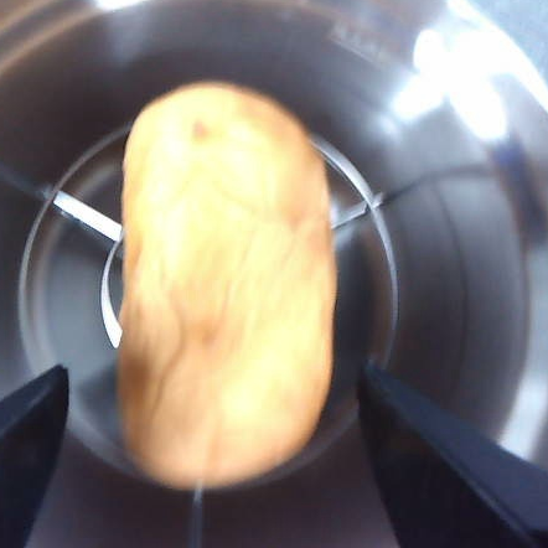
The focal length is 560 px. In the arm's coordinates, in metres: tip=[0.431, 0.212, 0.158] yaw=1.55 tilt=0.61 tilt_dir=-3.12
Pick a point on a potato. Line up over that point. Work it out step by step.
Potato: pixel (226, 326)
Where the gripper would land: (216, 382)
Gap right in the picture ≈ 0.002 m
Gap up in the picture ≈ 0.011 m
Picture right, in the arm's axes = (cos(yaw), sin(yaw)) = (cos(1.55), sin(1.55)) = (0.021, 1.000)
Picture up, in the arm's axes = (-sin(yaw), cos(yaw)) = (-1.000, 0.021)
Move = gap right · picture right + gap up · picture up = 0.002 · (0.021, 1.000) + 0.011 · (-1.000, 0.021) = (-0.011, 0.002) m
Target = tip + move = (0.431, 0.212) + (-0.011, 0.002) = (0.420, 0.214) m
Length of the move = √((-0.011)² + 0.002²) = 0.011 m
Already lined up (within 0.02 m)? 0.011 < 0.02, so yes
